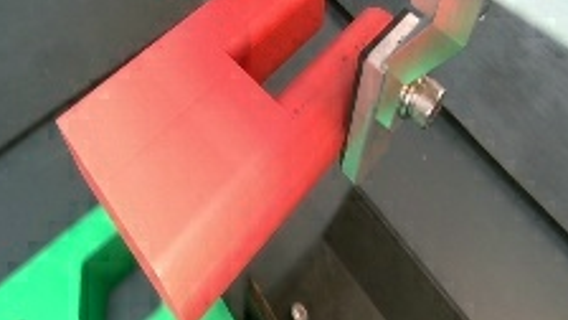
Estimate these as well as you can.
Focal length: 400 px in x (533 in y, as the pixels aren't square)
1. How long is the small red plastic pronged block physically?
around 0.109 m
